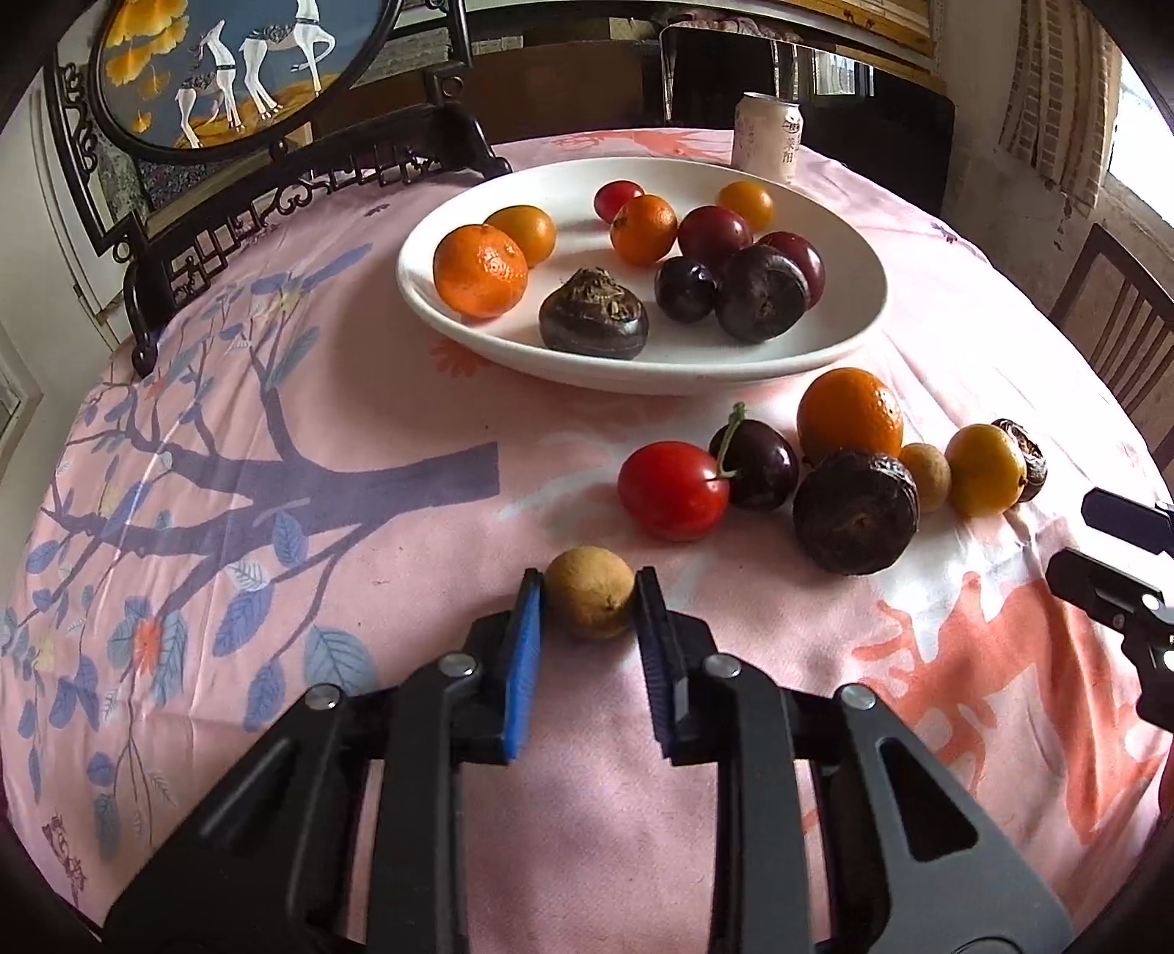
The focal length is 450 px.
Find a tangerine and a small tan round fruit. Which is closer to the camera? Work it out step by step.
Tangerine: at (478, 266), depth ~ 17.0 cm
Small tan round fruit: at (588, 588), depth ~ 10.8 cm
Comparison: 10.8 < 17.0
Closer: small tan round fruit
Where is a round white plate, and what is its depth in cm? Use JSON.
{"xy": [666, 365], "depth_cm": 13.1}
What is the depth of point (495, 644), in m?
0.09
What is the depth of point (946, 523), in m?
0.13
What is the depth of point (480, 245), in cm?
16.9
